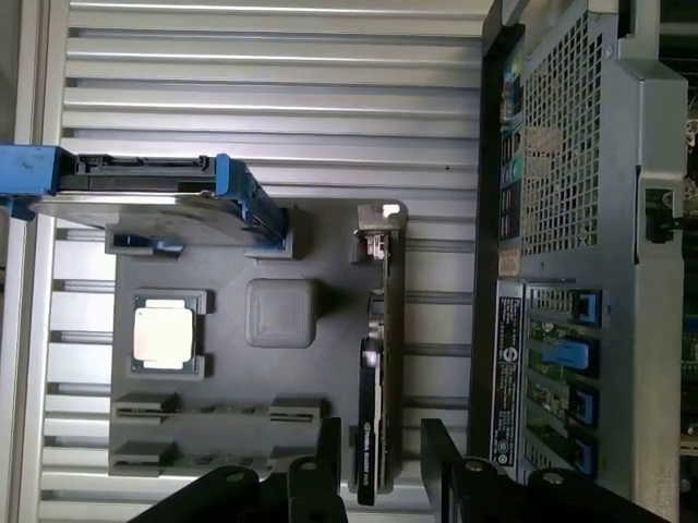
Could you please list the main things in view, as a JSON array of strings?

["grey parts tray", "square processor chip", "drive-like part with blue ends", "upright expansion card", "metal computer chassis", "ribbed metal worktop", "black gripper fingers"]

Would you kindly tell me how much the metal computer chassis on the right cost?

I'm afraid the photo can't show what the chassis cost.

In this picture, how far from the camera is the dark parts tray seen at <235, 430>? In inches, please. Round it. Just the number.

12

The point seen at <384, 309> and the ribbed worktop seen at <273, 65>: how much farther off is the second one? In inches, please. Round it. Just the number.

4

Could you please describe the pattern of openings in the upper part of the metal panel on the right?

It has a grid of many small holes, like a mesh.

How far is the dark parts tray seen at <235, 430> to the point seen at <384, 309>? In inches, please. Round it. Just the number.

6

